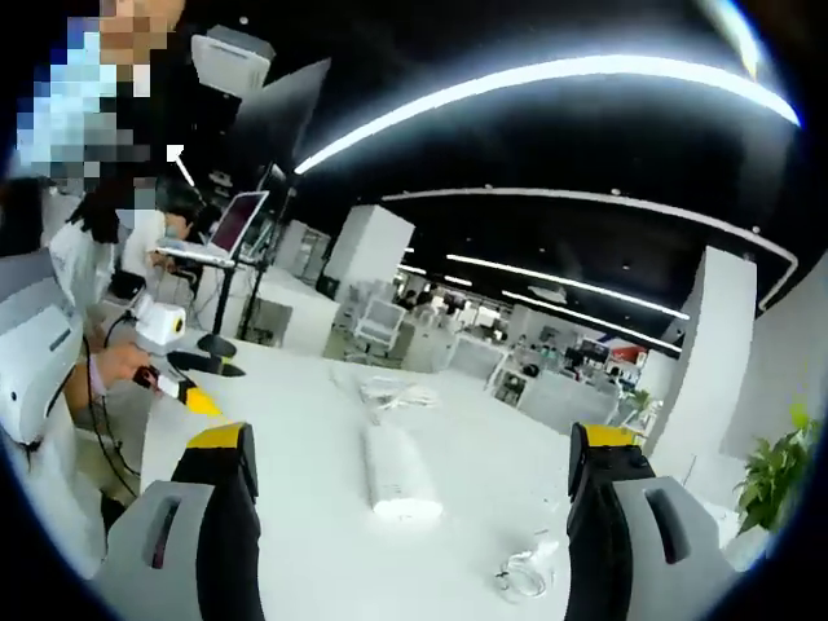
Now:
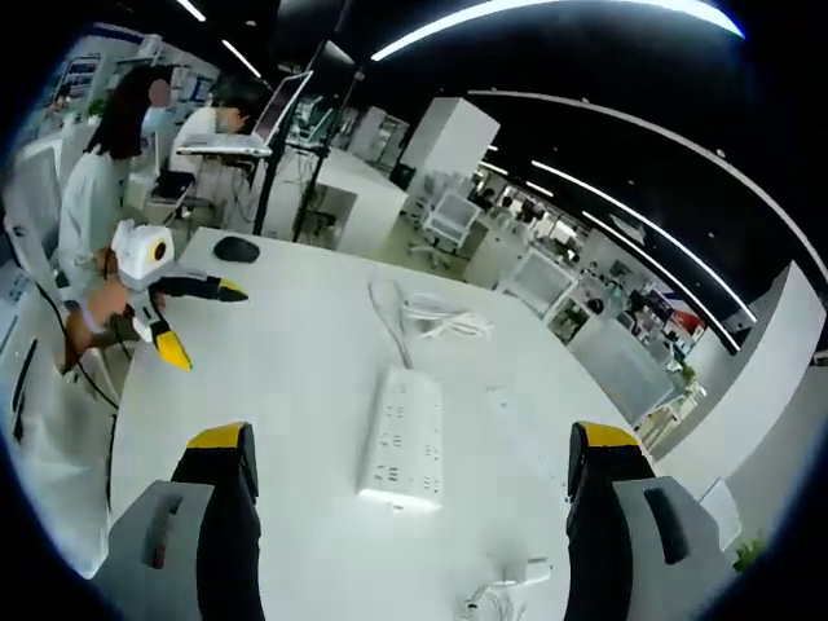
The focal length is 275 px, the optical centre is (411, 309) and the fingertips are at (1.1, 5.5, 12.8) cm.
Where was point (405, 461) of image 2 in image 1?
[404, 480]
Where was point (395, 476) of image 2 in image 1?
[400, 490]
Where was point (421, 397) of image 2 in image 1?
[402, 441]
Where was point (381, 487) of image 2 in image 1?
[390, 498]
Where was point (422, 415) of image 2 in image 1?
[408, 453]
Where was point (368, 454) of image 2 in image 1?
[371, 482]
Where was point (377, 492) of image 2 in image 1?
[388, 502]
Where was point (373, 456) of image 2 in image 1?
[376, 481]
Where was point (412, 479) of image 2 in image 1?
[414, 491]
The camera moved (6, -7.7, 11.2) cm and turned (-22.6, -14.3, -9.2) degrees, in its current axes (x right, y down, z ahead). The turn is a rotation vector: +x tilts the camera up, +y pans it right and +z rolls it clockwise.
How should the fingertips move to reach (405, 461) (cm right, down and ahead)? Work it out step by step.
Match in image 1: (404, 480)
Lens distortion: too large to triangulate
Depth by eye ≈ 28.0 cm
Right of the camera ≈ -0.7 cm
Down from the camera ≈ 17.3 cm
Offset = (right, down, depth) − fingertips = (-0.7, 17.3, 28.0) − (1.1, 5.5, 12.8) = (-1.8, 11.8, 15.2) cm
Would closing now pinch that exact spot? no
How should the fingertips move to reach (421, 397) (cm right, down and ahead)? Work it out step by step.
Match in image 1: (402, 441)
Lens distortion: too large to triangulate
Depth by eye ≈ 37.2 cm
Right of the camera ≈ 1.3 cm
Down from the camera ≈ 12.3 cm
Offset = (right, down, depth) − fingertips = (1.3, 12.3, 37.2) − (1.1, 5.5, 12.8) = (0.2, 6.8, 24.4) cm
Would closing now pinch that exact spot? no
